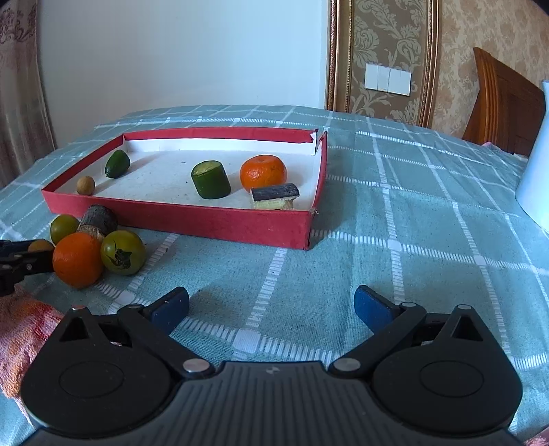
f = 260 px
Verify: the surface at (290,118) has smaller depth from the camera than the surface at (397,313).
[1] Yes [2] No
[2]
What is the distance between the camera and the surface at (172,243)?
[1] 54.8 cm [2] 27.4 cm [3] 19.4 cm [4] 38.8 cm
[3]
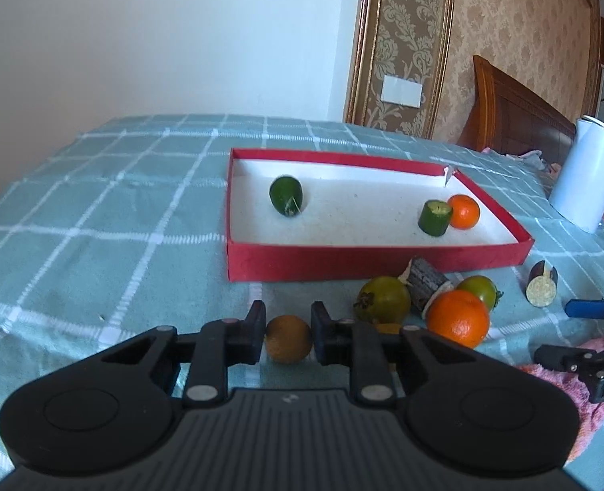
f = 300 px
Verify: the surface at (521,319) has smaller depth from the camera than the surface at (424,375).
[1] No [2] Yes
[1]
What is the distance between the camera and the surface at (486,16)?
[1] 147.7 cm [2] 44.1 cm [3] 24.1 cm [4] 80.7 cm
[4]
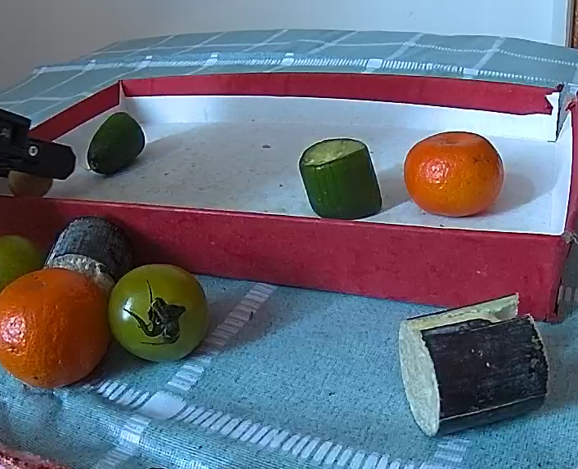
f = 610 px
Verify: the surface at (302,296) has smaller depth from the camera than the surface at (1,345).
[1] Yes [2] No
[2]
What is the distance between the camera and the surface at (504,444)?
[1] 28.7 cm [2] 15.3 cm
[2]
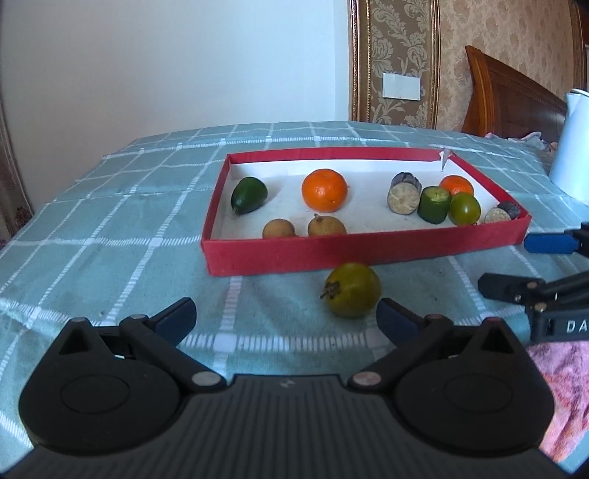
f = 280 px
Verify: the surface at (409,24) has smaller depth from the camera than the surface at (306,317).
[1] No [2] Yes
[1]
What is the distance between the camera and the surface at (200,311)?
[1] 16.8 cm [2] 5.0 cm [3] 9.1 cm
[1]
